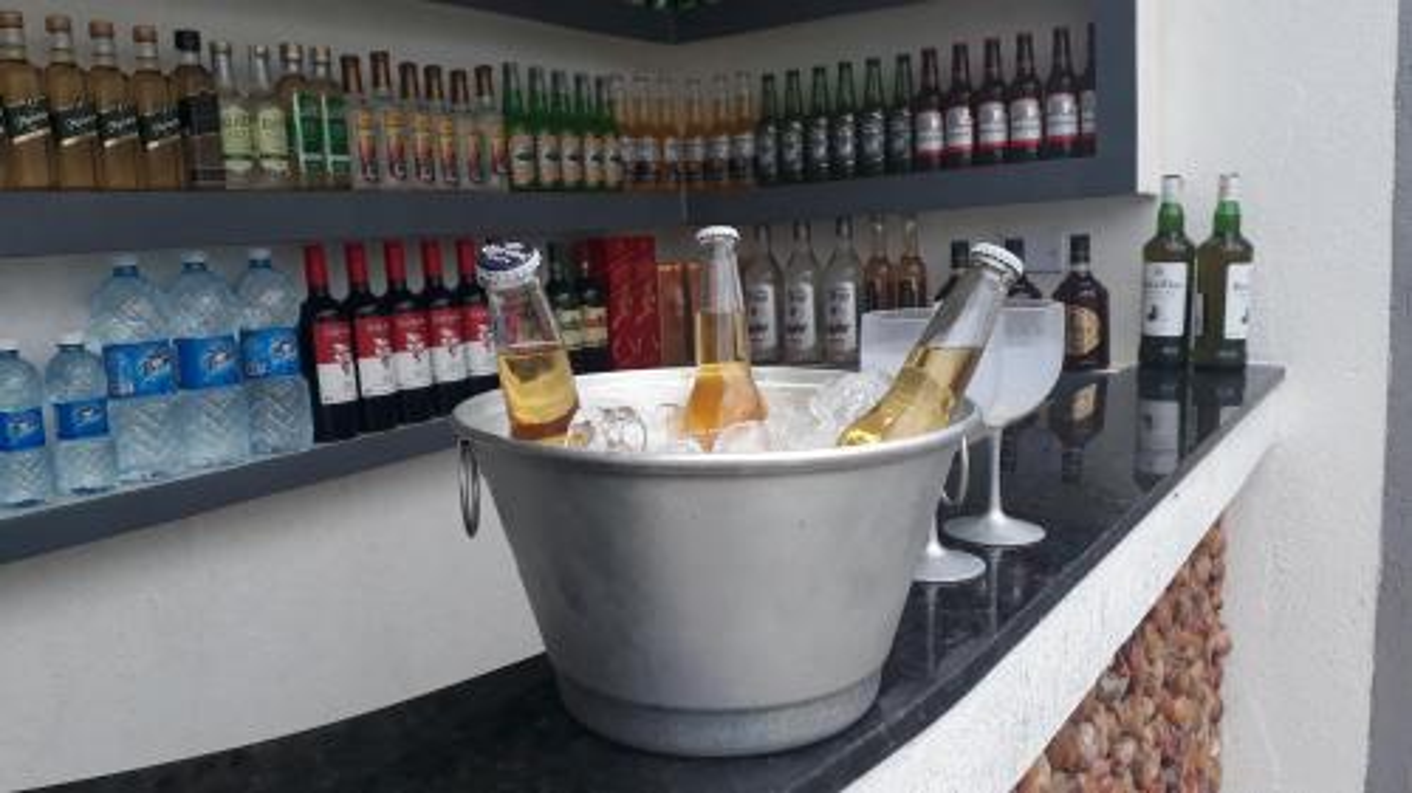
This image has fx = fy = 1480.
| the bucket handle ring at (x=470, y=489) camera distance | 903 millimeters |
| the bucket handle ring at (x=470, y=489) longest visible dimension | 59 millimeters |
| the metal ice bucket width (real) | 251 millimeters |
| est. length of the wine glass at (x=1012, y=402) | 204 millimeters |
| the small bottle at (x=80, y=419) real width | 61 millimeters |
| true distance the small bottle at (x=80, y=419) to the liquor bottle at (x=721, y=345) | 1025 millimeters |
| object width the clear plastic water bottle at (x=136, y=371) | 81 millimeters |
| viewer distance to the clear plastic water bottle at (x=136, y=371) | 1758 millimeters |
